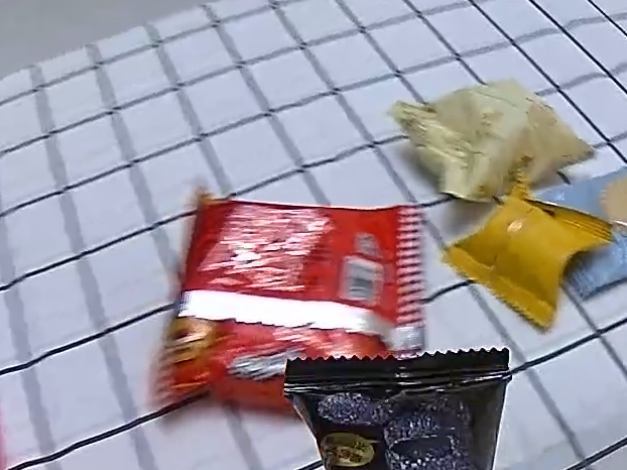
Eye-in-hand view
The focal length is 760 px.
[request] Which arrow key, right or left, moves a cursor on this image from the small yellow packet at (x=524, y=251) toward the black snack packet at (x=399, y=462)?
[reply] left
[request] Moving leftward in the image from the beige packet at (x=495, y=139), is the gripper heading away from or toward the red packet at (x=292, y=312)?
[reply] toward
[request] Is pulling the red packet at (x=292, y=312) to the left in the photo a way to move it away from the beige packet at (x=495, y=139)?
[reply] yes
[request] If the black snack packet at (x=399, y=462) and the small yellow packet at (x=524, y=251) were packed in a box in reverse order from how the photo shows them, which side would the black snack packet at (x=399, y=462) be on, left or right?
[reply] right
